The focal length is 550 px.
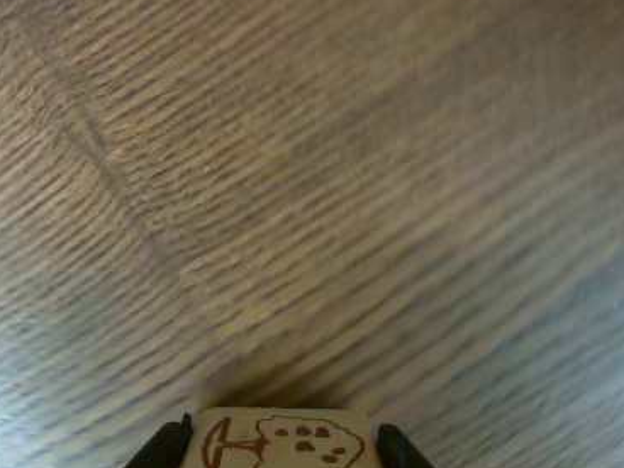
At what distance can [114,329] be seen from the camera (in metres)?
0.100

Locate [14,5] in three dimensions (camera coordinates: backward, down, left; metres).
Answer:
(-0.100, -0.042, 0.055)

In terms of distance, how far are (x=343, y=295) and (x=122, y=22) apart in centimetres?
6.5

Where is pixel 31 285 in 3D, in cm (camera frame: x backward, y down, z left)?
(-9.9, 1.0, 5.2)

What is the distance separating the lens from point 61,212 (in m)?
0.099

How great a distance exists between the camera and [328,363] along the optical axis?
102 mm

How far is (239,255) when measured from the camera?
101 millimetres

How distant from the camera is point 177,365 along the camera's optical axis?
3.94 inches

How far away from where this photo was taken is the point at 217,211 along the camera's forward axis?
0.331 feet

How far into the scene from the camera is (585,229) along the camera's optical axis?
0.105 metres

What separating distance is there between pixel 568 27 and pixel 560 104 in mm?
14

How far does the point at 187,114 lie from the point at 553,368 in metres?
0.083

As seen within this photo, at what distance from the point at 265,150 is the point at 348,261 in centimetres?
2.6

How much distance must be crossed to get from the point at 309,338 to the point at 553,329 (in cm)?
4.6

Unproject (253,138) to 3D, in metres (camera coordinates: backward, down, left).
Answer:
(-0.102, -0.018, 0.011)

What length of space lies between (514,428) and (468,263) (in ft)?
0.105

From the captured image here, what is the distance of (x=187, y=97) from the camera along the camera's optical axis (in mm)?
101

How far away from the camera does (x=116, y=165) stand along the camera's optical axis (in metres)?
0.100
